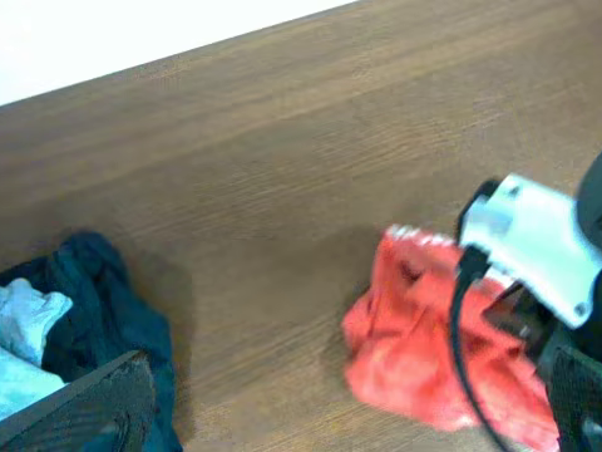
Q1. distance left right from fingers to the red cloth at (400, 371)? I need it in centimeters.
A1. 4.3 cm right

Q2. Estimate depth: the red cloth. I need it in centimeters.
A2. 37.1 cm

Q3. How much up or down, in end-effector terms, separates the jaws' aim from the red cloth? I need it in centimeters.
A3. 20.9 cm down

